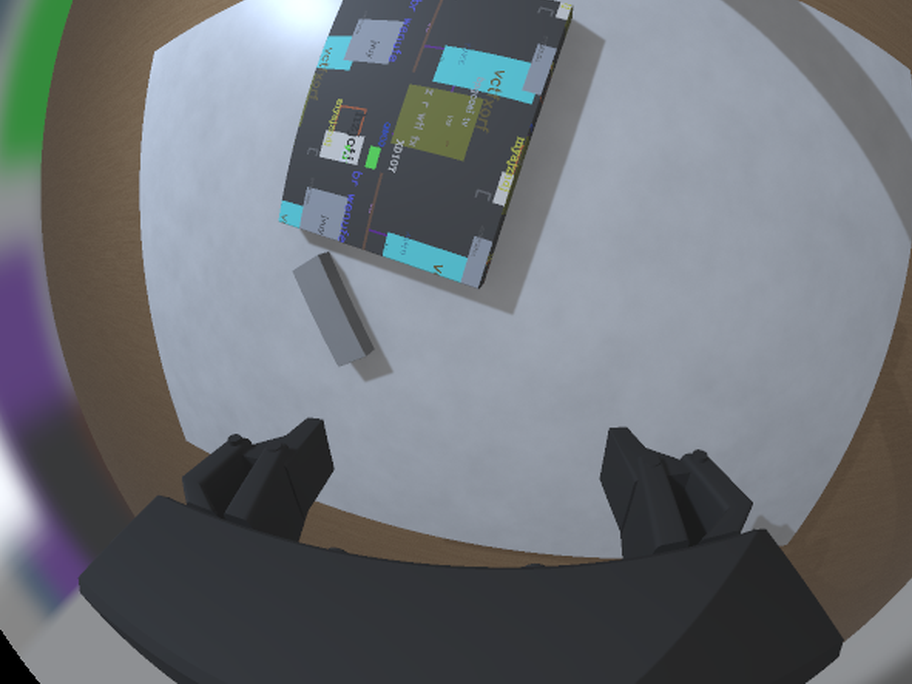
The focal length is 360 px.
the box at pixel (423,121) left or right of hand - left
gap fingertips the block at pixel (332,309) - 9.3 in
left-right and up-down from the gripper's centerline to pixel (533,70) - 1.4 in right / 7.2 in up
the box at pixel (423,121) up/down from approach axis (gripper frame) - 5.9 in up
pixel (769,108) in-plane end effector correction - 9.3 in right / 7.3 in up
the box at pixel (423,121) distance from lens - 9.4 in
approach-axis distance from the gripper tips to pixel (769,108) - 5.9 in
